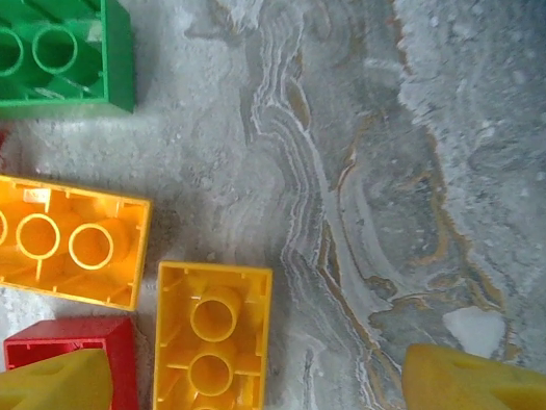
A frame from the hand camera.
In the real scene, the spot at pixel (56, 194) and the spot at pixel (213, 272) are separated by 2.0 inches, point to point.
Judging by eye, the spot at pixel (68, 161) is 5.3 inches from the camera.
A straight line from the spot at pixel (57, 157) to the spot at pixel (460, 62) would be 5.3 inches long.
The distance separating the spot at pixel (160, 161) and the spot at pixel (484, 8) is roughly 4.4 inches.
The image puts the spot at pixel (57, 157) at a depth of 5.3 inches.
